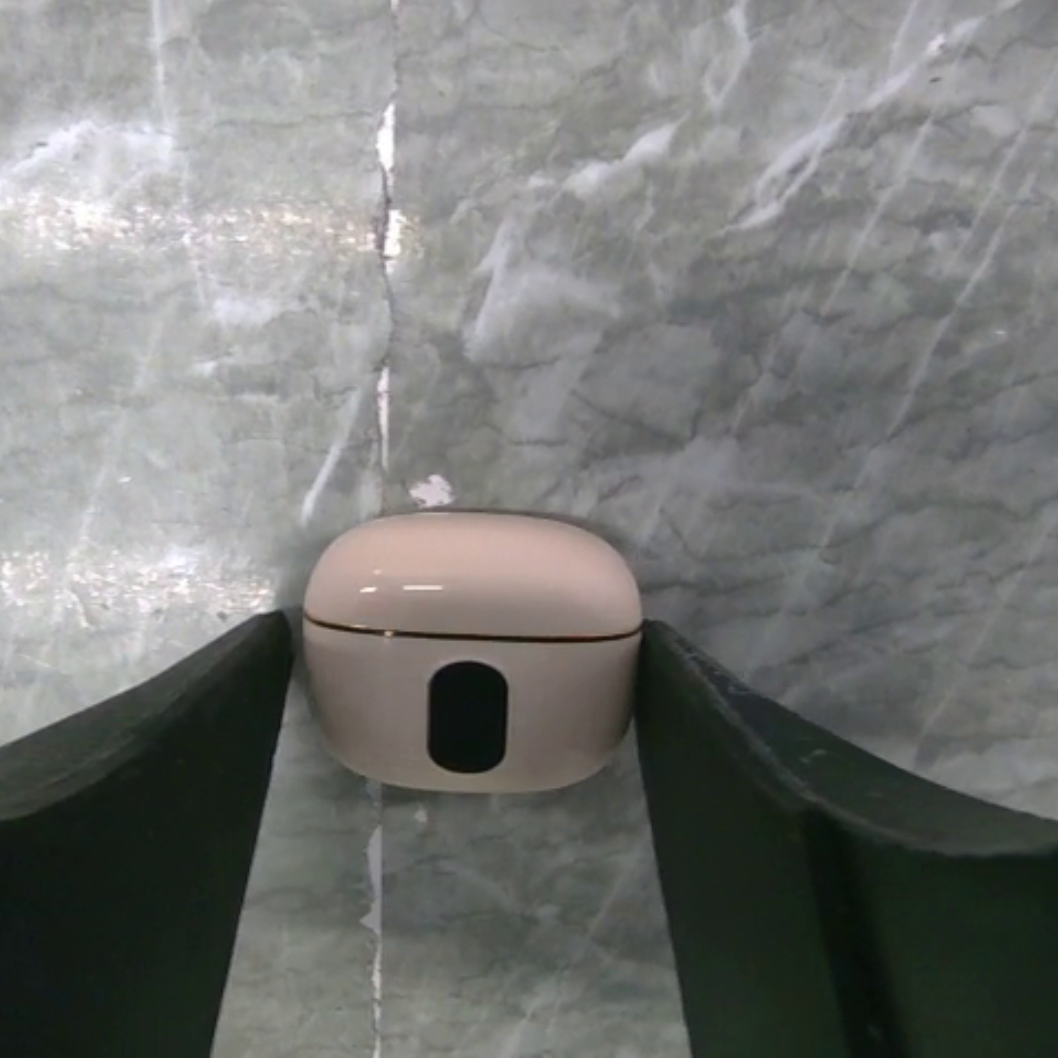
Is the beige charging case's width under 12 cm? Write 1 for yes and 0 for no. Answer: 1
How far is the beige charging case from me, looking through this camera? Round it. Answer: 13 cm.
